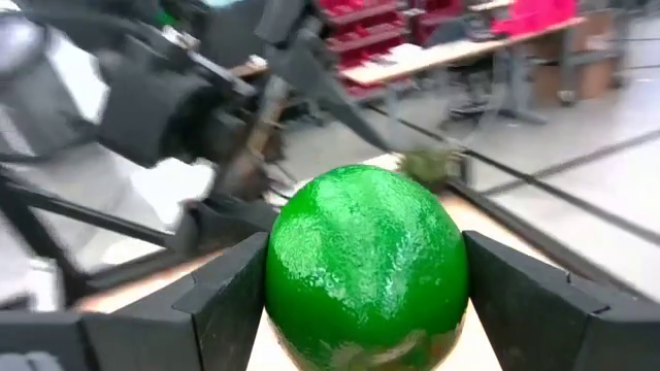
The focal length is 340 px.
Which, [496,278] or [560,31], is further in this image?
[560,31]

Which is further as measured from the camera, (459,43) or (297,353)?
(459,43)

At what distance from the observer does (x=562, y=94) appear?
291.6 centimetres

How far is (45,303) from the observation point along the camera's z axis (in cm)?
54.1

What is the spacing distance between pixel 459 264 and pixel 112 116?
0.547 feet

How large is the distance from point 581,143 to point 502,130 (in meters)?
0.624

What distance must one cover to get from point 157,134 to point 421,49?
307.7cm

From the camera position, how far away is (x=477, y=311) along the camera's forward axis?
93 millimetres

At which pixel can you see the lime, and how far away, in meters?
[366,262], 0.079 meters

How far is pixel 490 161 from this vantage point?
7.978 ft

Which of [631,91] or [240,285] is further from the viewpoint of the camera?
[631,91]

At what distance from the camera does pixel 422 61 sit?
2497mm

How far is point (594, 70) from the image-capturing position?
2896 mm

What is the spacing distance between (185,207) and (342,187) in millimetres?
161

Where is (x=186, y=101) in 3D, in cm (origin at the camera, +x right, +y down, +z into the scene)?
(-7.6, -4.5, 17.3)

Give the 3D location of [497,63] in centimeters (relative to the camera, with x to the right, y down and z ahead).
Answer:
(144.3, -107.7, 287.1)

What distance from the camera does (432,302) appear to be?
0.080 metres

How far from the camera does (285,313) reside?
0.084 meters
